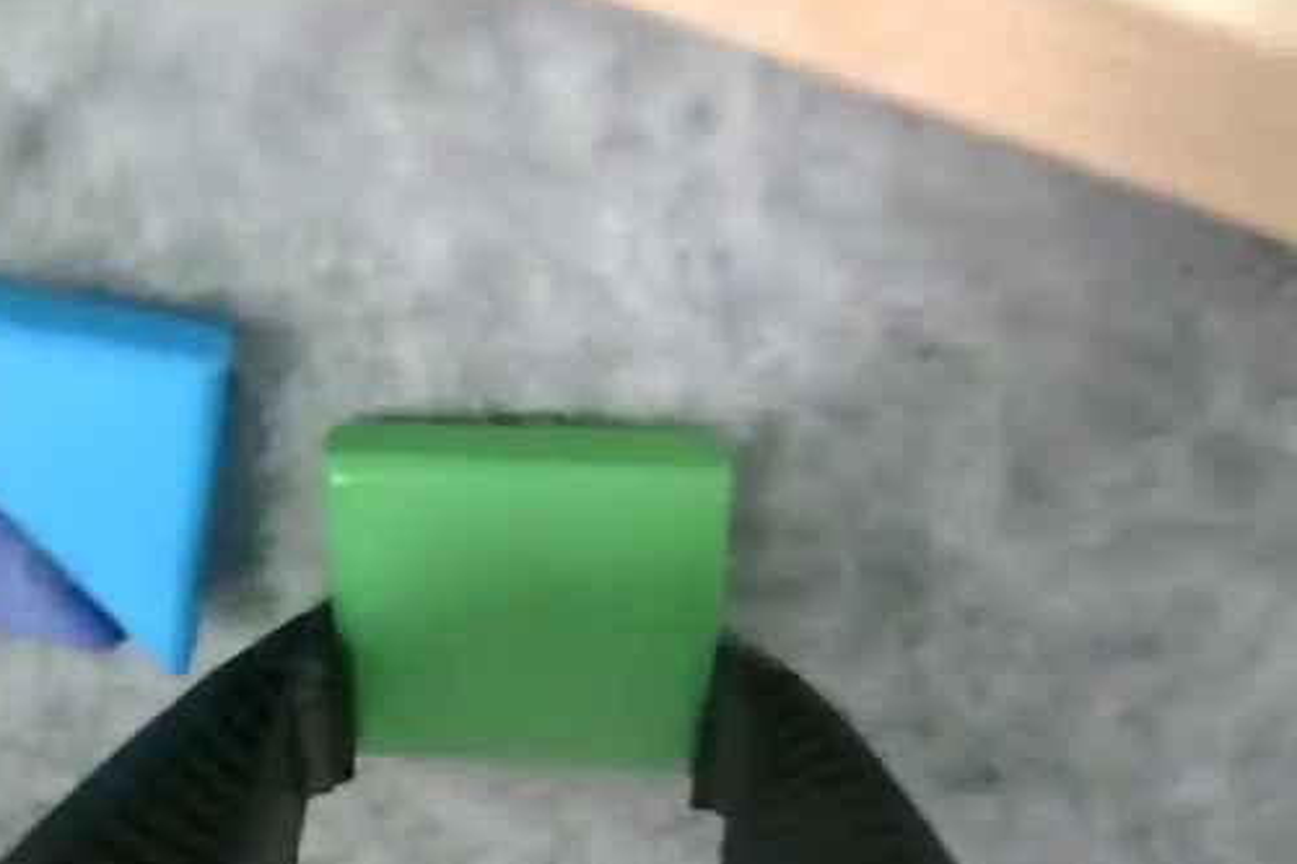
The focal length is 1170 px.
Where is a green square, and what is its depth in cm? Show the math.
Pixel: (527, 572)
Edges: (334, 586), (720, 599)
Size in the image = √((720 - 334)² + (599 - 586)²) = 386 px
Actual size ≈ 3.4 cm
Depth = focal length · actual size / size in the image = 1170 · 3.4 / 386 = 10.3 cm
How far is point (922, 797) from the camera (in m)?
0.12
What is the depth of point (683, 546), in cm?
9.7
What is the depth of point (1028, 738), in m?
0.12
